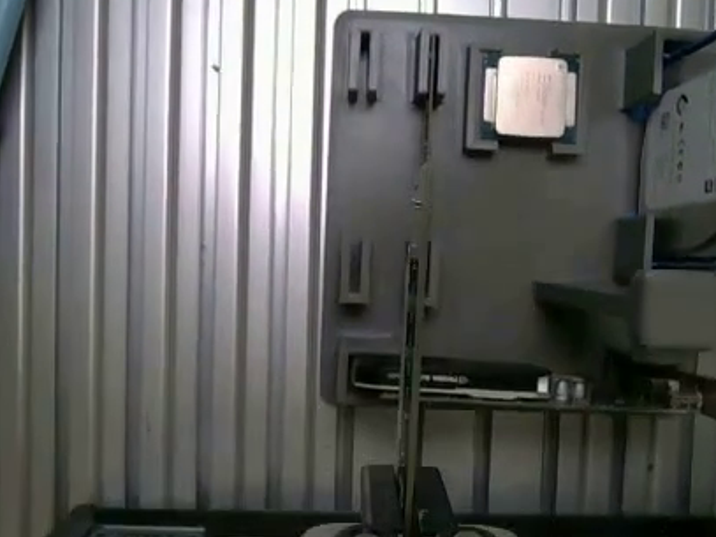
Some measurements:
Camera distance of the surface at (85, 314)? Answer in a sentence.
The distance from the camera to the surface at (85, 314) is 15.1 inches.
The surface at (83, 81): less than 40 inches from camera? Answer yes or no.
yes
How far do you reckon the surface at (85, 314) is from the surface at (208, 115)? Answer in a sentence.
The distance from the surface at (85, 314) to the surface at (208, 115) is 5.2 inches.
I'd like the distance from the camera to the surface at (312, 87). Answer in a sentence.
The photo places the surface at (312, 87) at a depth of 15.3 inches.
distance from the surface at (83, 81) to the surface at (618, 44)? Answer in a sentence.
Measured point to point, the surface at (83, 81) and the surface at (618, 44) are 11.6 inches apart.
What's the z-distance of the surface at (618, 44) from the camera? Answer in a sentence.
The camera sees the surface at (618, 44) at a depth of 15.1 inches.
